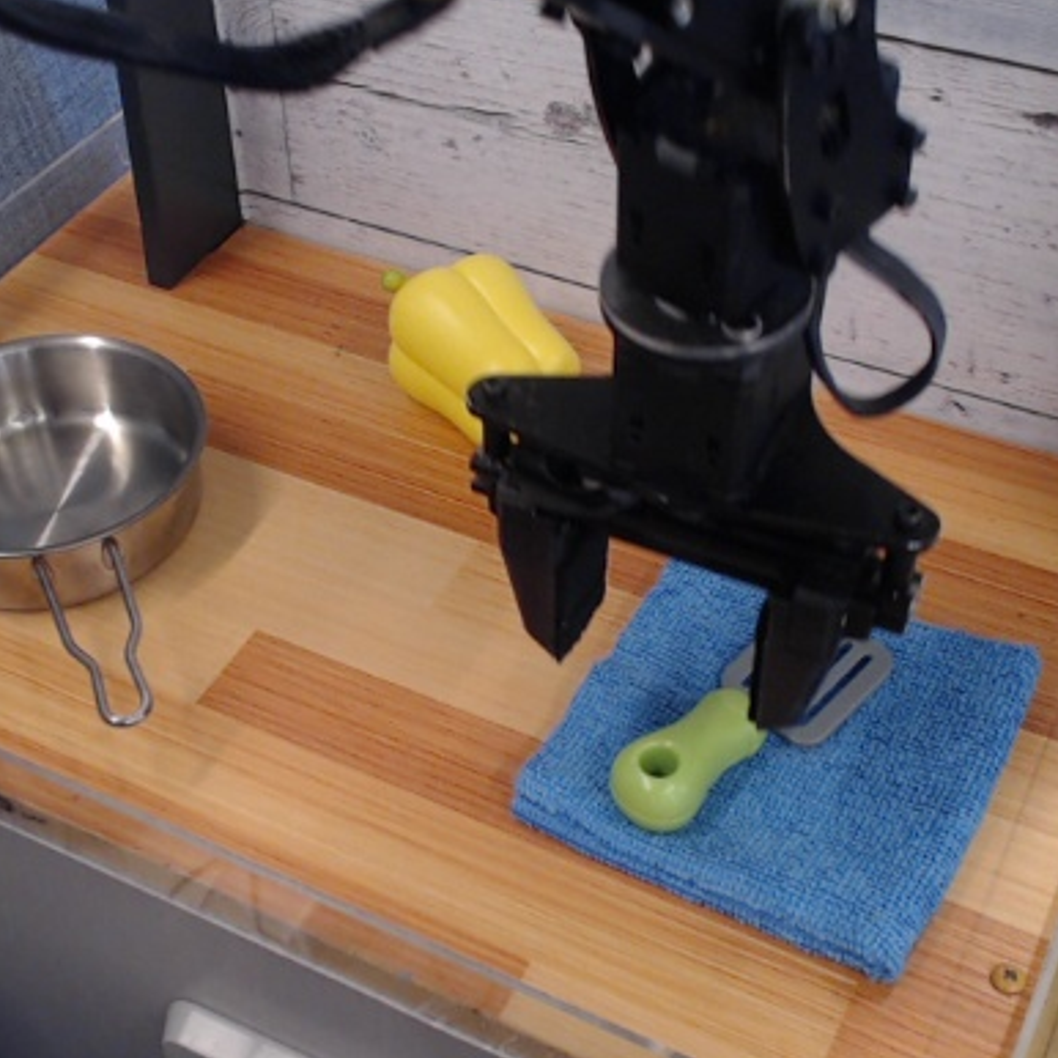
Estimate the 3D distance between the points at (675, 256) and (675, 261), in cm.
0.1
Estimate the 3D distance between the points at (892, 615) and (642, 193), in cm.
10.6
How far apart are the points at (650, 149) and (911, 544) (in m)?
0.095
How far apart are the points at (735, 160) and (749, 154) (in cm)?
0.3
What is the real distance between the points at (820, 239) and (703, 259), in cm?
2.0
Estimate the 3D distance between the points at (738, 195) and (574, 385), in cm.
8.8
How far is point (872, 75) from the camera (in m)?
0.272
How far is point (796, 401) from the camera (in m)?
0.353
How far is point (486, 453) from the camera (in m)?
0.372
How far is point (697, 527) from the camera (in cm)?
35.5
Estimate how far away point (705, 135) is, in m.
0.283
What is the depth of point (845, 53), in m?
0.261
